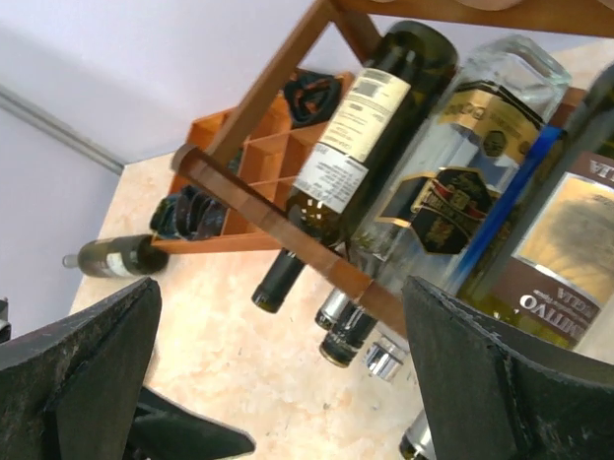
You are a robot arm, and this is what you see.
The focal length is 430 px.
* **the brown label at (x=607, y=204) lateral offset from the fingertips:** 0.179 m right
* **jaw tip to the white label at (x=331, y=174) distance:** 0.235 m
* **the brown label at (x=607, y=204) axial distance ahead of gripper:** 0.079 m
